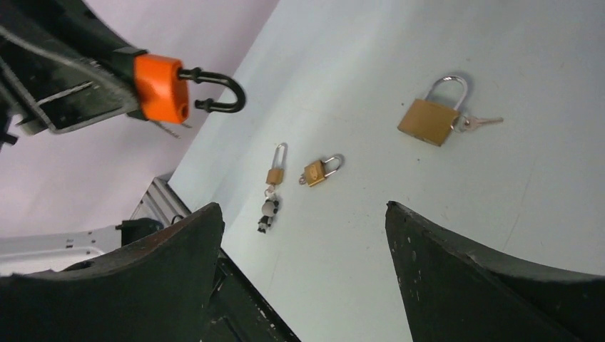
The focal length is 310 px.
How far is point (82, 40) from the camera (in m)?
0.206
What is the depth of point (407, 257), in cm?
11.7
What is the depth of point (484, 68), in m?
0.404
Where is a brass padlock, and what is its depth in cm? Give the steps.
Location: (427, 122)
Opposite edges: (423, 99), (456, 120)
Span in the image = √((456 − 423)² + (120 − 99)²) = 39 px
True span ≈ 5.4 cm
Distance from the camera = focal length × true span / span in the image = 310 × 5.4 / 39 = 42.9 cm
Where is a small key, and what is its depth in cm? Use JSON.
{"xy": [473, 122], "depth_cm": 38.7}
